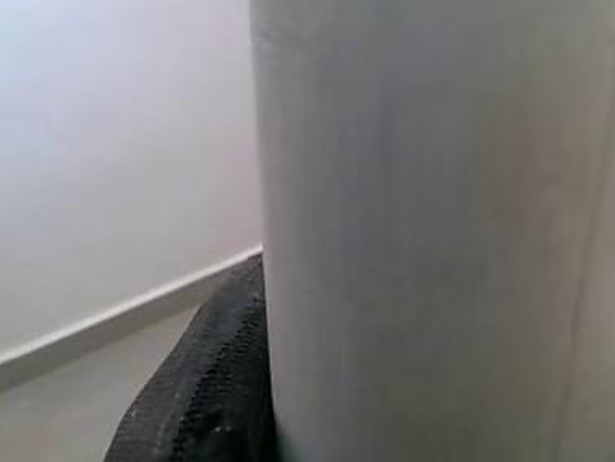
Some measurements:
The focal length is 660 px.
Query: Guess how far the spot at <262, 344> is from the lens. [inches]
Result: 2.7
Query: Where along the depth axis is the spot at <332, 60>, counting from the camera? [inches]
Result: 2.1
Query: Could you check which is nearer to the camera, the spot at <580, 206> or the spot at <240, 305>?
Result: spot at <580, 206>
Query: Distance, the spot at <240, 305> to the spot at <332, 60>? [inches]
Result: 1.2
